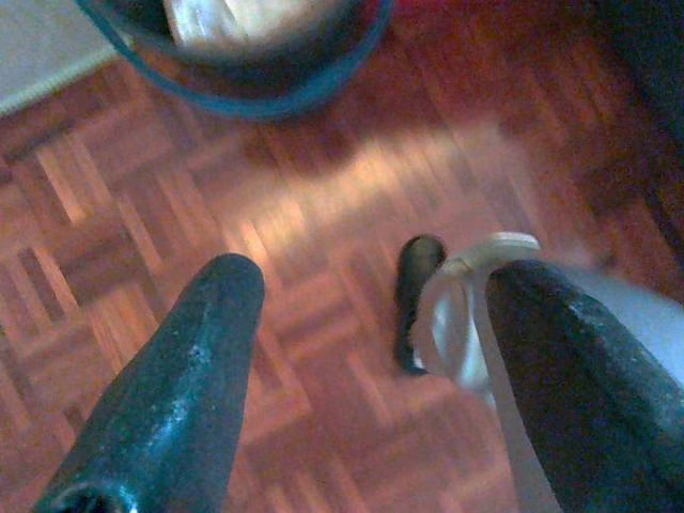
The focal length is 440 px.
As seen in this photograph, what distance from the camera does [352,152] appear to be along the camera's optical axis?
2.068ft

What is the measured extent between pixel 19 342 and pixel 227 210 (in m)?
0.374

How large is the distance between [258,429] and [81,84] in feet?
1.904

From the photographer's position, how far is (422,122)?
0.626 meters

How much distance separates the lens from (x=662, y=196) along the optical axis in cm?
61.4

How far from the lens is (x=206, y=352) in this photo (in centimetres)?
6.5

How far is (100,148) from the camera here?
64.6 centimetres

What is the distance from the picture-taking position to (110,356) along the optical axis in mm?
645

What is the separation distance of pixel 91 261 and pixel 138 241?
3.08 inches

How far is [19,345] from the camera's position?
0.650 metres

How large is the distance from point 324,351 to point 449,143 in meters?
0.354

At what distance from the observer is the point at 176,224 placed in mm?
643

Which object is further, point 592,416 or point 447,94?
point 447,94

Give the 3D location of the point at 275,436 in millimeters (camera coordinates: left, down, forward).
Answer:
(95, 263, 633)

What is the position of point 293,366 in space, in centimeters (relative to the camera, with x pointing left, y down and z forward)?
(6.8, 15.8, 63.0)

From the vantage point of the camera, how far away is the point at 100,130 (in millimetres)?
646

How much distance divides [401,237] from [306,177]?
0.165 meters

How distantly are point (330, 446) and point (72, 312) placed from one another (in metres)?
0.437

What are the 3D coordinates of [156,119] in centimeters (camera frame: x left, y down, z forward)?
(27.5, -20.9, 64.4)

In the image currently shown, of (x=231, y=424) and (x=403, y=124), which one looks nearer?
(x=231, y=424)

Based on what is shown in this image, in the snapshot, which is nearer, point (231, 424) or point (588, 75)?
point (231, 424)
